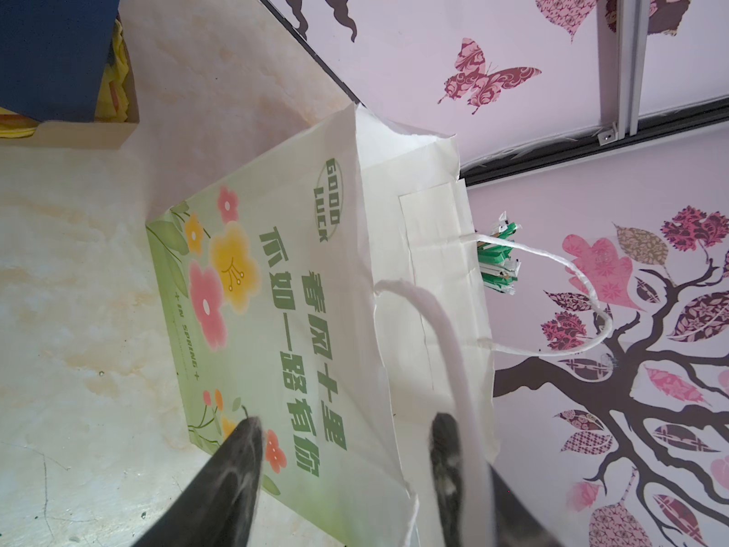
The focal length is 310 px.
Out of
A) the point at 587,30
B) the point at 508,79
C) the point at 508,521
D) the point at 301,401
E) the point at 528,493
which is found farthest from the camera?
the point at 528,493

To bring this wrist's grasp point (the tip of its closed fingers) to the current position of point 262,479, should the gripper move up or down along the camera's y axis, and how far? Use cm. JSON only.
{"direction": "down", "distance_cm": 9.1}

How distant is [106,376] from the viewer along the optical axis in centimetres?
24.8

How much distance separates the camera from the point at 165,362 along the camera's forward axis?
0.286m

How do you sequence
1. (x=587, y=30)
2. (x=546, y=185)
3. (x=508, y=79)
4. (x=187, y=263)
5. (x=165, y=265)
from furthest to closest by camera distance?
(x=546, y=185)
(x=508, y=79)
(x=587, y=30)
(x=165, y=265)
(x=187, y=263)

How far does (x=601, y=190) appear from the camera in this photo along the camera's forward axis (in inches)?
28.13

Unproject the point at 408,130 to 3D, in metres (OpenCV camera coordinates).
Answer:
(0.025, -0.077, 0.174)

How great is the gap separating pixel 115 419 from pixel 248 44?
0.430 metres

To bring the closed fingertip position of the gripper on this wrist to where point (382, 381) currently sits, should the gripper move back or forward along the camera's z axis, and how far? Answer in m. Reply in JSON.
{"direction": "forward", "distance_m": 0.034}

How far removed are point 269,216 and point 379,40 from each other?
51.5 centimetres

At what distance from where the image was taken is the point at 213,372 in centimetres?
24.3

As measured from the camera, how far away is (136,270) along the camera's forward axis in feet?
0.888

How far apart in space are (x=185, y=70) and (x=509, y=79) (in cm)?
58.7

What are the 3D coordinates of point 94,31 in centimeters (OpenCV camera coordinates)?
(-20.4, -17.0, 20.8)

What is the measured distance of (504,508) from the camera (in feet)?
0.211

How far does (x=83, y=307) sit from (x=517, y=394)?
2.593 feet

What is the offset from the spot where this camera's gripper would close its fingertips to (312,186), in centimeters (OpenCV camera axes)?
(-1.8, -8.6, 4.9)

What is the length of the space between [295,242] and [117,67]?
8.81 inches

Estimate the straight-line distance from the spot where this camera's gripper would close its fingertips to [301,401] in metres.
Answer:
0.088

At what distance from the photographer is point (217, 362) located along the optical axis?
0.773 feet

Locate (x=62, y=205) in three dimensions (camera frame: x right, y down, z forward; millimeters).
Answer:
(-246, -51, 230)

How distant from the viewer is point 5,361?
0.202 m

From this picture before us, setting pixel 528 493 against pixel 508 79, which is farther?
pixel 528 493

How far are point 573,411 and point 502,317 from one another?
21.7cm

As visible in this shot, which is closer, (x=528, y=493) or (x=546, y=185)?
(x=528, y=493)

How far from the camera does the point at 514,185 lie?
82.3 cm

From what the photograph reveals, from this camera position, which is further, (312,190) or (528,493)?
(528,493)
